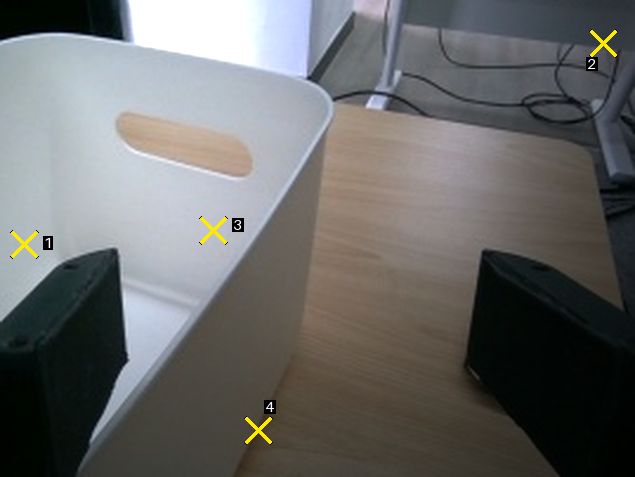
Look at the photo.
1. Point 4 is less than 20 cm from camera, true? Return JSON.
{"result": false}
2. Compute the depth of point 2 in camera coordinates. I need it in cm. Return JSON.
{"result_cm": 175.0}
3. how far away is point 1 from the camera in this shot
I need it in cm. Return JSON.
{"result_cm": 27.9}
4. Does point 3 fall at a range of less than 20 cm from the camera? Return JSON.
{"result": false}
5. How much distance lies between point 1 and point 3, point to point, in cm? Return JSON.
{"result_cm": 11.2}
